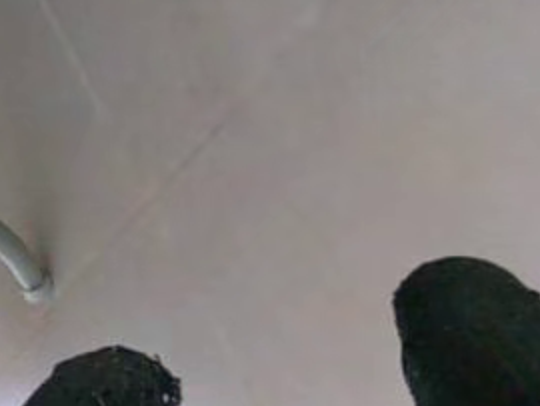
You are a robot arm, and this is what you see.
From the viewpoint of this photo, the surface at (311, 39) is four hundred thirty-nine millimetres away.
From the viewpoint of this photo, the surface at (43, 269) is six hundred ninety-four millimetres away.
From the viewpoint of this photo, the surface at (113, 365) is eighty-seven millimetres away.
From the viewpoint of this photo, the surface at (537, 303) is eighty-three millimetres away.
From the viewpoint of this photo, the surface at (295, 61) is four hundred fifty-one millimetres away.
